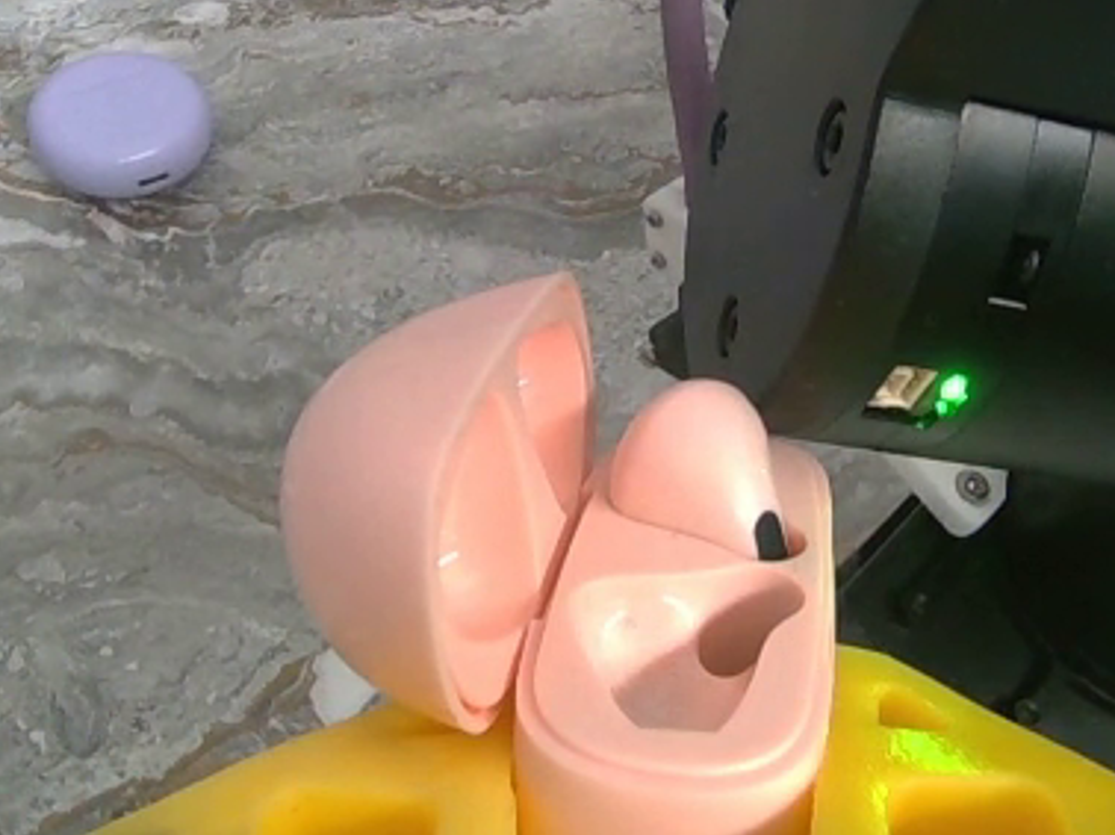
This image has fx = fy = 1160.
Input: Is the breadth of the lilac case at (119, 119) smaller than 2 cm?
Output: no
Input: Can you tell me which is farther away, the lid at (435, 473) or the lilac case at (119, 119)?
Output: the lilac case
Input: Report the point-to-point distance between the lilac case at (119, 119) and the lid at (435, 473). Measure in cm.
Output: 29.7 cm
